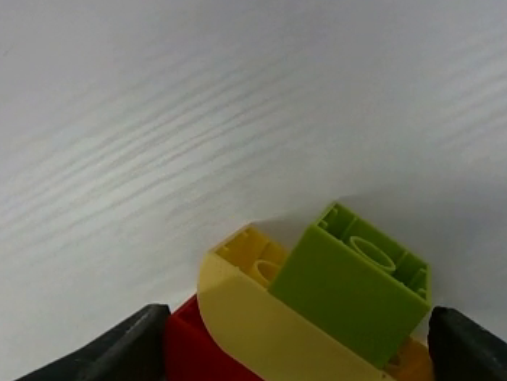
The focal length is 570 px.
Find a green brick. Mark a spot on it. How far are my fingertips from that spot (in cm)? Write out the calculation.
Where the fingertips would meet: at (299, 319), depth ~ 14.9 cm
Green brick: at (348, 277), depth ~ 12.2 cm
Ahead = object depth - fingertip depth = 12.2 - 14.9 = -2.7 cm
Right of the fingertips ~ 1.0 cm
Down from the fingertips ~ -1.3 cm
Total distance = sqrt(ahead**2 + right**2 + down**2) = sqrt((-2.7)**2 + 1.0**2 + (-1.3)**2) = 3.2 cm
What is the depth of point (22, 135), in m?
0.161
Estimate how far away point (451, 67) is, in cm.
14.0
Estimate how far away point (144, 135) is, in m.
0.156
